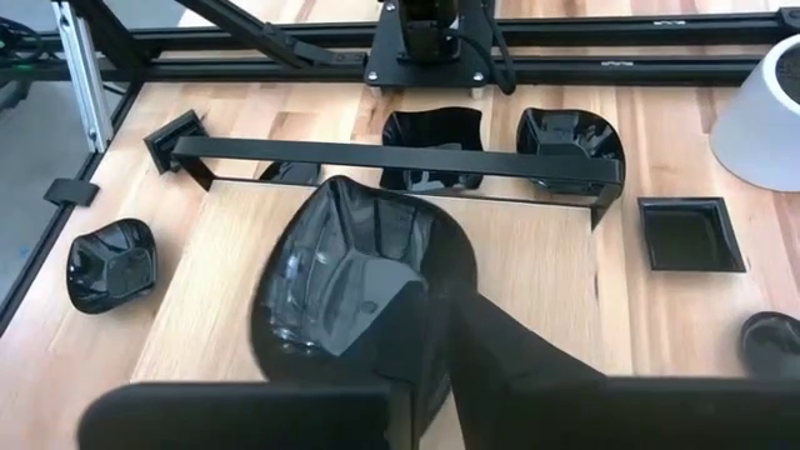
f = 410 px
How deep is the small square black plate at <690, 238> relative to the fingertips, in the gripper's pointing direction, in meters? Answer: 0.189 meters.
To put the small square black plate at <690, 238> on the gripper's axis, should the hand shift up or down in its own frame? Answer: Down.
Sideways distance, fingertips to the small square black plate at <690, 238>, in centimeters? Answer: Right 21.3 centimeters.
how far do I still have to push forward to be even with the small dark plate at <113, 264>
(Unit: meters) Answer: 0.228 meters.
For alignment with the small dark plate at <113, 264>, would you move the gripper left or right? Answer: Left.
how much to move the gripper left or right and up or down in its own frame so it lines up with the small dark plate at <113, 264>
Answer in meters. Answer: Left 0.264 meters, then down 0.100 meters.
